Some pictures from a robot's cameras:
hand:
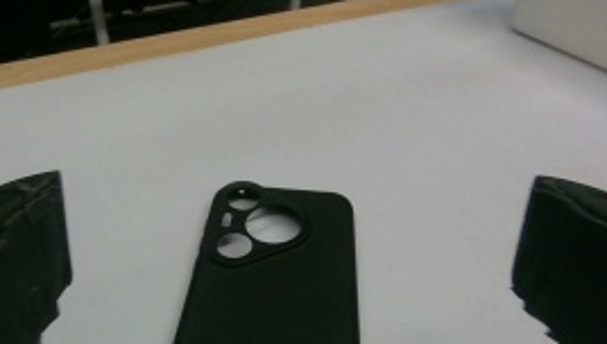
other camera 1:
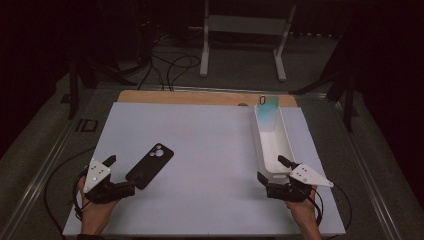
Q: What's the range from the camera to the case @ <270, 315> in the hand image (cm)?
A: 21.1
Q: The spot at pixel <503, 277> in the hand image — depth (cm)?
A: 25.3
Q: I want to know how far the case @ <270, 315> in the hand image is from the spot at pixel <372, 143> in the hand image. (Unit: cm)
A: 16.3
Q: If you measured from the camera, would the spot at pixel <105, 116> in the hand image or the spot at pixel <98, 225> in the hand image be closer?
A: spot at pixel <98, 225> in the hand image
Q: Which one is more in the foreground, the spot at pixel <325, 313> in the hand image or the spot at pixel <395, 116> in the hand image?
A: spot at pixel <325, 313> in the hand image
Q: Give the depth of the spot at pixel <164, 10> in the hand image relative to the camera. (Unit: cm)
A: 209.1
